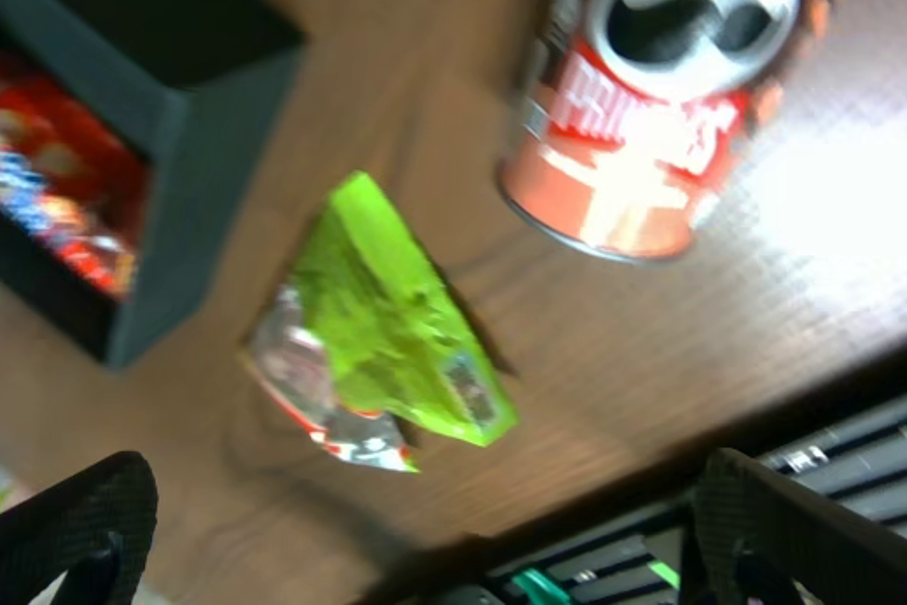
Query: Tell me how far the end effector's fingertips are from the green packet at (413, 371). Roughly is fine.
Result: It's 17 cm.
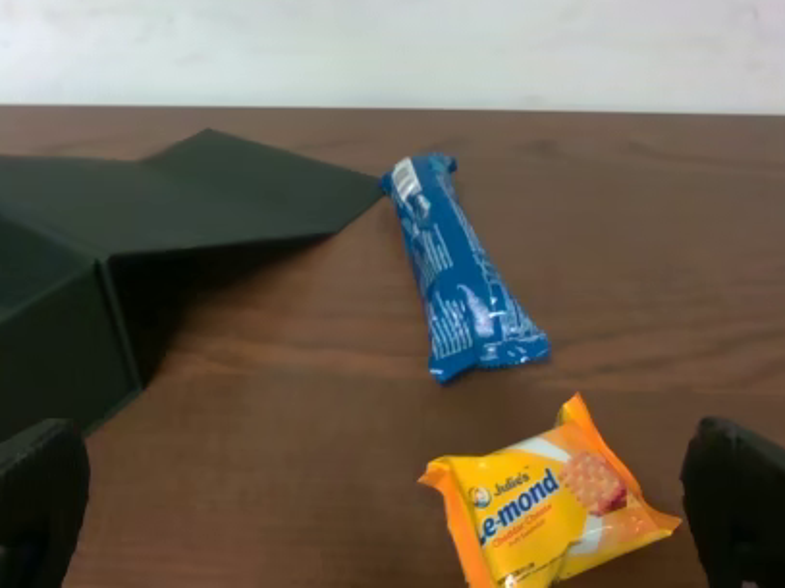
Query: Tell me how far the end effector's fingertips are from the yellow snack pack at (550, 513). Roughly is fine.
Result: It's 16 cm.
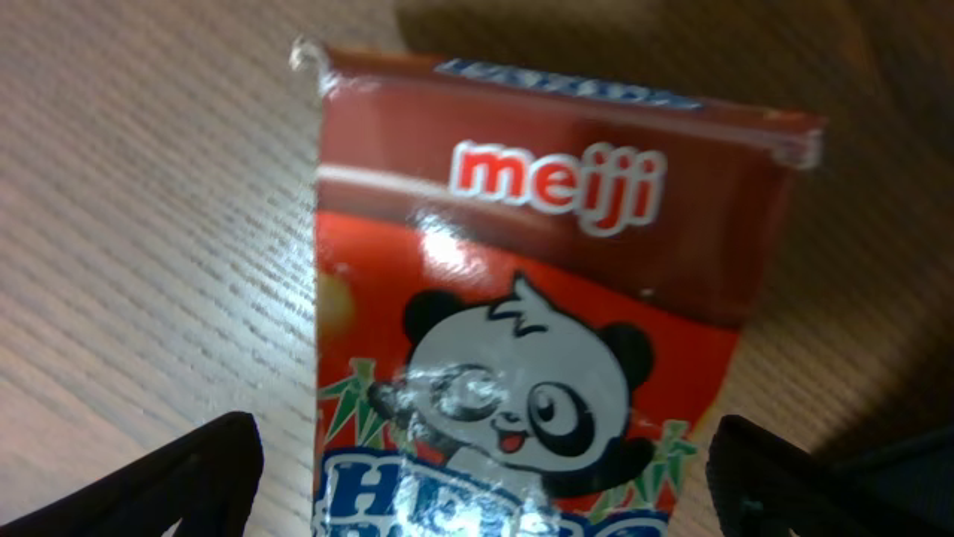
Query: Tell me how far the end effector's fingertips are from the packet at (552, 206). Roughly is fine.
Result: It's 6 cm.
